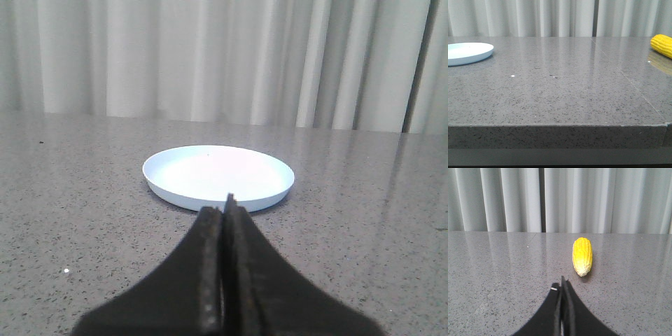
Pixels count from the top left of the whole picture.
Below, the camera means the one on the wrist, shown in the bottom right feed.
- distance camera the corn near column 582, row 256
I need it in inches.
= 15.0
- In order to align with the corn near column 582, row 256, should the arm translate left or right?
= right
